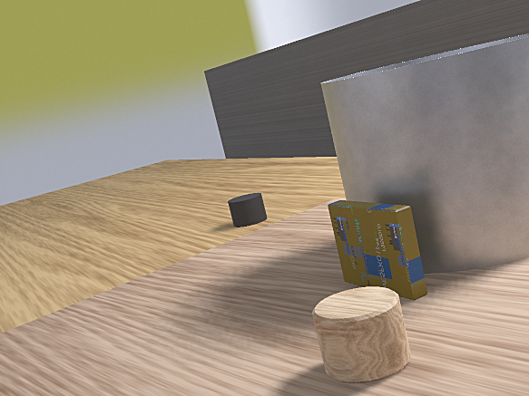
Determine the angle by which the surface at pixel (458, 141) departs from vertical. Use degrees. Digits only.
0

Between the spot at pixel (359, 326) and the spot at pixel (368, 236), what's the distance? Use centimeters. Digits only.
11.5

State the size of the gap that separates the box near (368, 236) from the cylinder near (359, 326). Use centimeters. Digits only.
5.4

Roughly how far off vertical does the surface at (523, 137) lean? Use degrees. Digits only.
0

